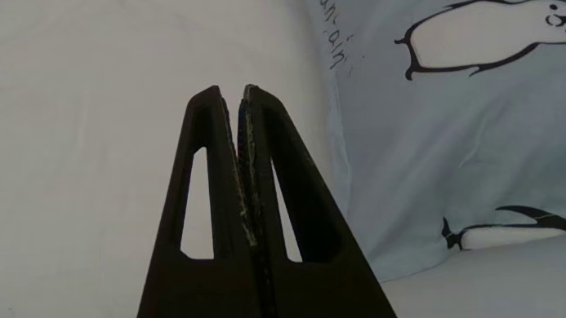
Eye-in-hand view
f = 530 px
### Compare the depth of the spot at [480, 236] and the spot at [116, 33]. Which is farther? Format: JSON
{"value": "spot at [116, 33]"}

### Guess how far the spot at [530, 21] is from the lens. Report lengths in centimetres. Format: JSON
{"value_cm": 37.8}

### Camera-to-spot at [414, 127] range in centimetres? Format: JSON
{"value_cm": 35.7}

### The spot at [533, 252] and the spot at [513, 157]: which one is nearer to the camera? Format: JSON
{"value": "spot at [513, 157]"}

### Not the pixel distance, the real one: how far is the spot at [140, 176] from the spot at [414, 127] in centimetres? Format: JSON
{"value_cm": 22.3}

### If I'm looking through this camera, how far away is the spot at [140, 176] in centimetres? Format: JSON
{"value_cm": 43.8}

### How far from the spot at [513, 157] is the spot at [480, 236] in centimetres? Format: JSON
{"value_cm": 5.3}

